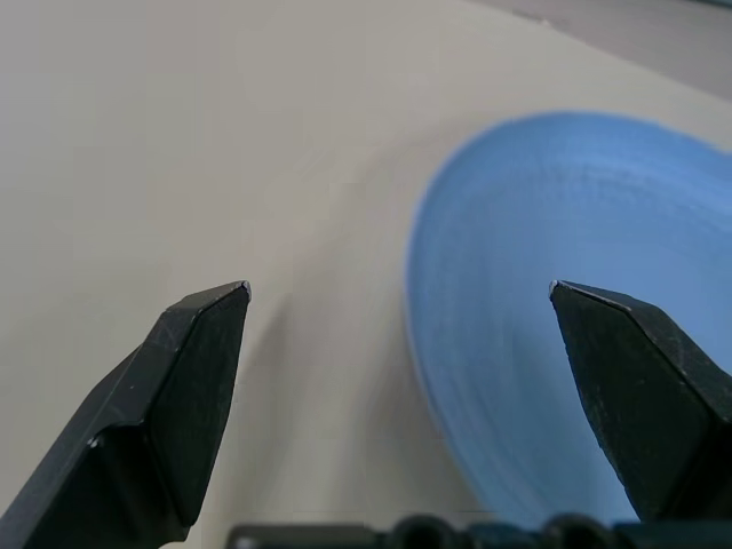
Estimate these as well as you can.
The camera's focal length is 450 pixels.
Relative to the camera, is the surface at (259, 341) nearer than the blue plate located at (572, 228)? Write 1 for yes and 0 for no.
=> 1
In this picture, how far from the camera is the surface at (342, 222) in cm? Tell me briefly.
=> 16.1 cm or so.
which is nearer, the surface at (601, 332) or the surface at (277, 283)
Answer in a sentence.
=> The closer one is the surface at (601, 332).
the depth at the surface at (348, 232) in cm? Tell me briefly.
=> 16.0 cm or so.
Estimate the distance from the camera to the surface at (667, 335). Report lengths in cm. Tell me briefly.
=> About 7.2 cm from the camera.
